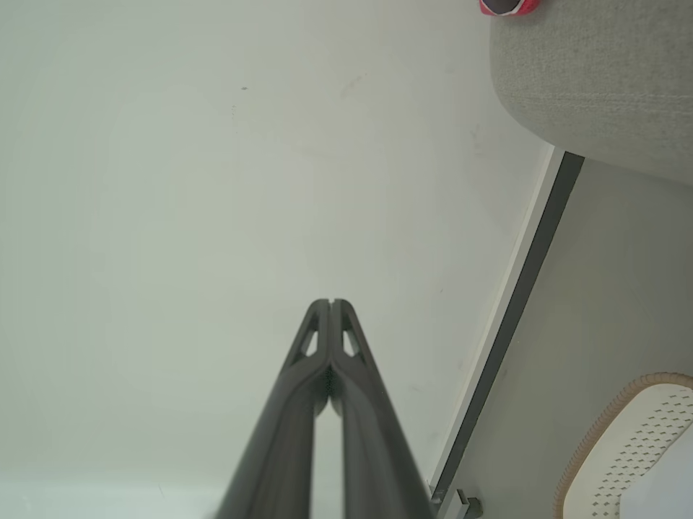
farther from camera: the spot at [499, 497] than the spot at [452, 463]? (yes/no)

No.

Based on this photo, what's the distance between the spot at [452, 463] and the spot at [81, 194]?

1.088 m.

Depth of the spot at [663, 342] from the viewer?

0.470 m.

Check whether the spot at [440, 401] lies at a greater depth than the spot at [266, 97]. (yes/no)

Yes.

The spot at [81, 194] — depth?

0.578 m.

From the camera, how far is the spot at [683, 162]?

0.202 m.

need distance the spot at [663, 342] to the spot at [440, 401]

0.509 m.

